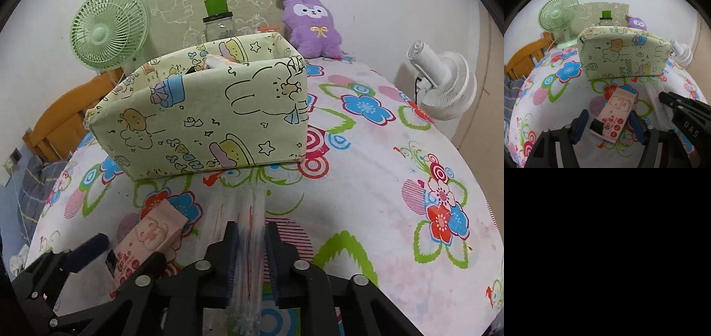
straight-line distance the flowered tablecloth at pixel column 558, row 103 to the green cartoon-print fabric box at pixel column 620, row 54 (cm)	14.9
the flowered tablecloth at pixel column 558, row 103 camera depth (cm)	13.4
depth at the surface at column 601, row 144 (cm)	9.4
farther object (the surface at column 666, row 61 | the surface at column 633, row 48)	surface at column 666, row 61
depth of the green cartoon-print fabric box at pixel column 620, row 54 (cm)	12.8
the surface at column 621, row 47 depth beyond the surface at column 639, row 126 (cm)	3.9
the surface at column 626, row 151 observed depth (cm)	8.6
